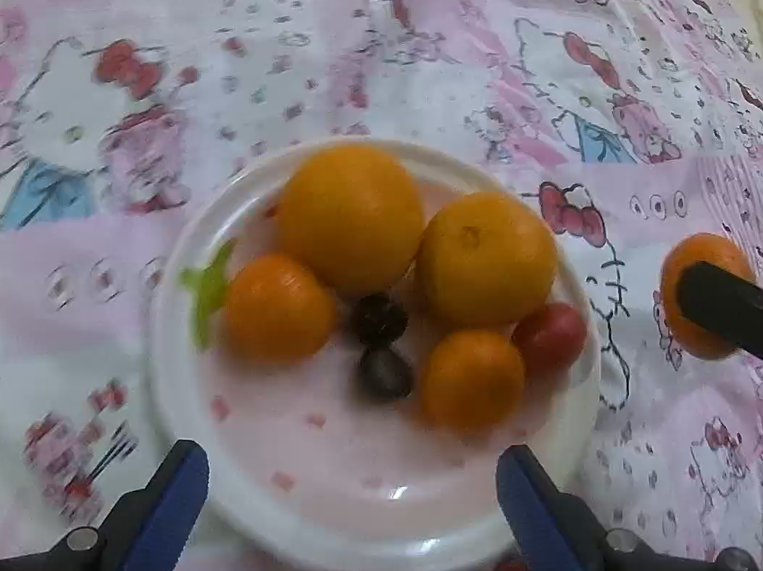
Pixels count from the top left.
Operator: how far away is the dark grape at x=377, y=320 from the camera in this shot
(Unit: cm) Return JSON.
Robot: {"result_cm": 19.0}
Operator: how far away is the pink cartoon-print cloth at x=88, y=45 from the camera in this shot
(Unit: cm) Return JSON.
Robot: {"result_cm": 19.1}
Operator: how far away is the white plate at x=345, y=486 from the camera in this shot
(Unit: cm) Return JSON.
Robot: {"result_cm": 17.8}
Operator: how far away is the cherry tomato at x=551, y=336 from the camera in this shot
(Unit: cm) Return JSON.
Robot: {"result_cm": 18.3}
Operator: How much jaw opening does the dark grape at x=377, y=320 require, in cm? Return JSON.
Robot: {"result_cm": 2.3}
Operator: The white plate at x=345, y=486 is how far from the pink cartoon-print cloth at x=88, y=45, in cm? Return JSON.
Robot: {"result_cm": 28.2}
